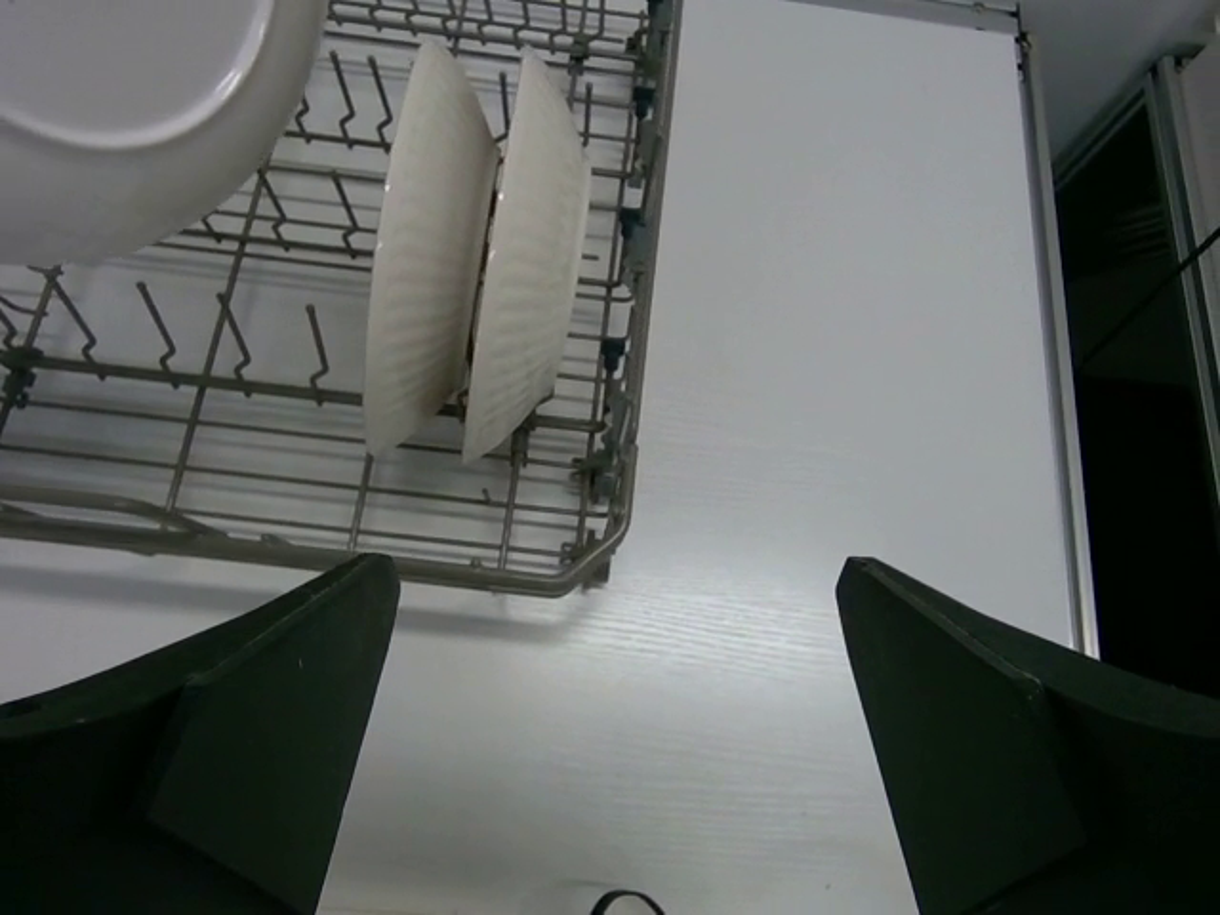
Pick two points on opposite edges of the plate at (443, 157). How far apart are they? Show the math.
Physical size ≈ 17.1 cm
Edge pixels: (400, 443), (458, 64)
Size in the image = √((458 − 400)² + (443 − 64)²) = 383 px
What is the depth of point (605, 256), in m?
0.519
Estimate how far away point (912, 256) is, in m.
0.564
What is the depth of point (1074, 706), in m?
0.074
